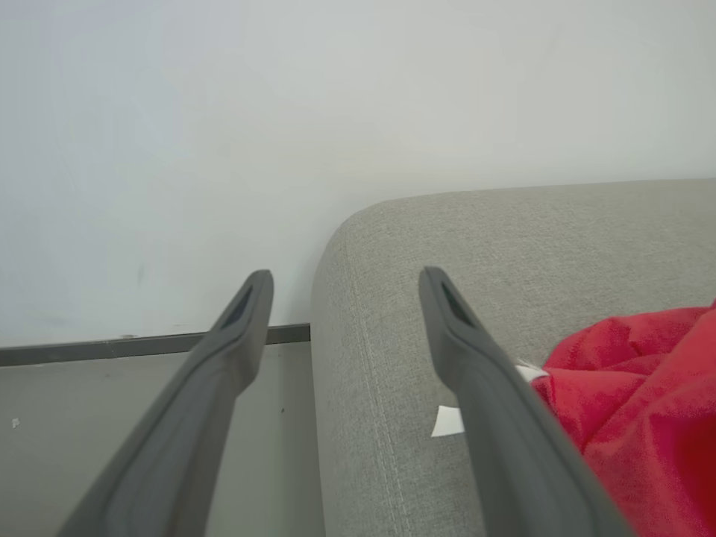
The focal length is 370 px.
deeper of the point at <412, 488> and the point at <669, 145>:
the point at <669, 145>
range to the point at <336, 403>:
0.278 m
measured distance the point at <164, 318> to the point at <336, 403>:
0.418 m
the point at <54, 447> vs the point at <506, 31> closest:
the point at <506, 31>
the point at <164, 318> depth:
0.572 m
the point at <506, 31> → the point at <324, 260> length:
0.285 m
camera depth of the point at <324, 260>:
0.389 m
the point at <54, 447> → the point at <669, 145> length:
0.932 m
